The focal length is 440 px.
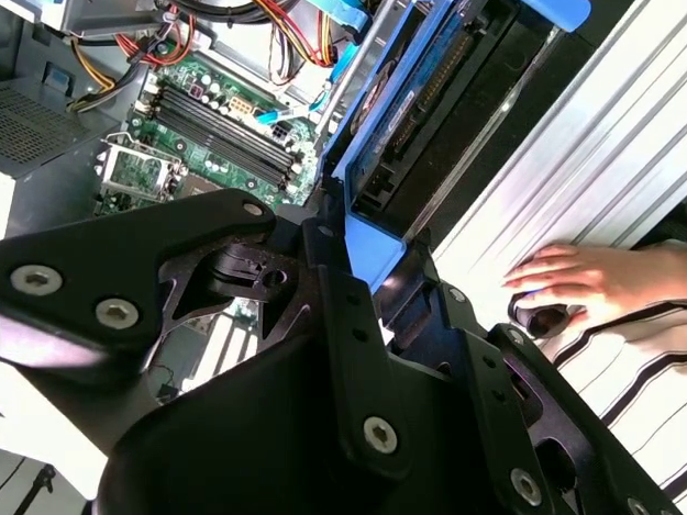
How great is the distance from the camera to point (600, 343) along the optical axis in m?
0.579

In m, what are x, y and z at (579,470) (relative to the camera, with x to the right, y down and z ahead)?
(0.049, 0.045, 0.090)

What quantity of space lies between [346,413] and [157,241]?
0.048m

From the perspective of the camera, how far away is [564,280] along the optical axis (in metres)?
0.445

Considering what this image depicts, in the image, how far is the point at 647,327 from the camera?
551 mm

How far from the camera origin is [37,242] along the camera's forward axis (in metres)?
0.070

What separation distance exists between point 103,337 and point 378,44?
23.3cm

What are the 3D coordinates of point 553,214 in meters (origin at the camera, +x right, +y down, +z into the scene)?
(0.222, -0.045, 0.457)

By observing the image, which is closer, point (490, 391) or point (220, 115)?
point (490, 391)

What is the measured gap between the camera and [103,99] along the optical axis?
38.0 centimetres

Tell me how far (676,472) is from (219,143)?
60.9cm

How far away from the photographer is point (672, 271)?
0.453 m

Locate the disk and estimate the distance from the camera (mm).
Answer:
[422,92], 130 mm

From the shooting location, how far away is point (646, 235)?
0.478 metres

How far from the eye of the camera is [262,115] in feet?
1.157

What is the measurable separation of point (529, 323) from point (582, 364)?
0.182 metres

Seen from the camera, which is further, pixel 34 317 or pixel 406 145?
pixel 406 145

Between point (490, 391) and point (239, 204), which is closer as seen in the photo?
point (490, 391)
